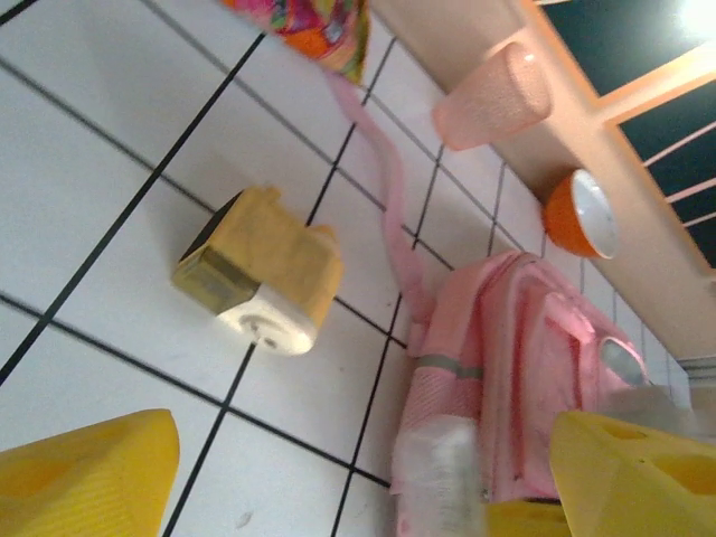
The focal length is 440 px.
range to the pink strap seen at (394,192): 0.39 metres
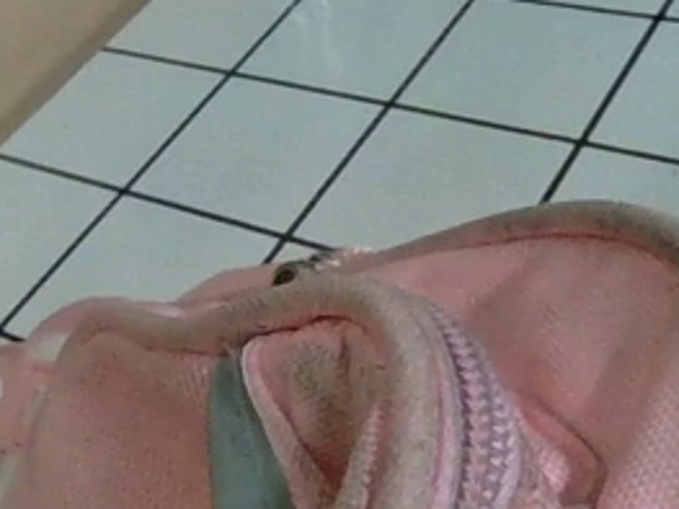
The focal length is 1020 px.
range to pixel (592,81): 0.51 metres
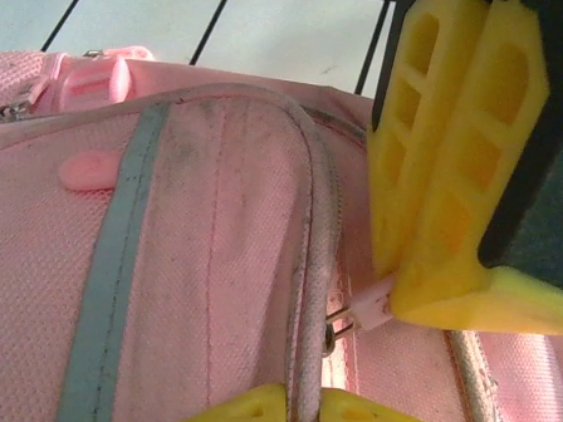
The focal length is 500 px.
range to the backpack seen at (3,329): 0.11 metres
